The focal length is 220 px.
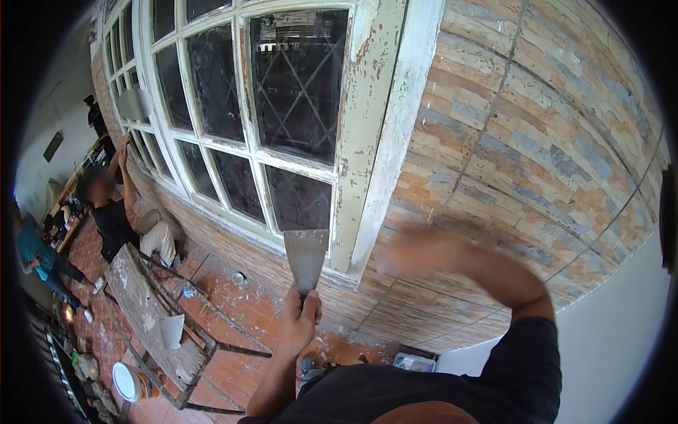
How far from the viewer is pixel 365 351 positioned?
4.039 ft

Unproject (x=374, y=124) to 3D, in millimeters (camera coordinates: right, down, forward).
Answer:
(50, -164, 349)

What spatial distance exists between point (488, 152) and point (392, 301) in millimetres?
638

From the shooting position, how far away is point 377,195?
463 millimetres

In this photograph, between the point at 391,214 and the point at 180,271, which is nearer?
the point at 391,214

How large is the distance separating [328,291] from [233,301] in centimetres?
92.6

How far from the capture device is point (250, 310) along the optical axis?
4.392ft

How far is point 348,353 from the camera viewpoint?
1213 millimetres

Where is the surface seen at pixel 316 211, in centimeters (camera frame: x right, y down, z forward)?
(-8.3, -2.0, 60.6)

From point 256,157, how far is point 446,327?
971 mm

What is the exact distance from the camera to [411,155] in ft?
1.13

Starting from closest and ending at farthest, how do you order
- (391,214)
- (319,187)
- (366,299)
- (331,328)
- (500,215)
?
(500,215), (391,214), (319,187), (366,299), (331,328)

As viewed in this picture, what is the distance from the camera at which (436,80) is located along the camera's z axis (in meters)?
0.24

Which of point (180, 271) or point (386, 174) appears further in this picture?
point (180, 271)

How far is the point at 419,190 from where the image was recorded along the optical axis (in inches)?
15.30

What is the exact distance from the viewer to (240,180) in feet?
2.13

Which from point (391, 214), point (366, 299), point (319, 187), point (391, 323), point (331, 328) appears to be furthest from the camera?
point (331, 328)

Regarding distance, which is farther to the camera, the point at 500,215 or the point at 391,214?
the point at 391,214

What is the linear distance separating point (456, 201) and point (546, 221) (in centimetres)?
21.2

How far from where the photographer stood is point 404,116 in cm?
31.7

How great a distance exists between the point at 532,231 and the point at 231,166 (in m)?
0.84

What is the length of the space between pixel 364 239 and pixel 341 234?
0.07 meters

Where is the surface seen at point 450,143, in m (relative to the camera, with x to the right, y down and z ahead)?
(0.164, -0.119, 0.298)
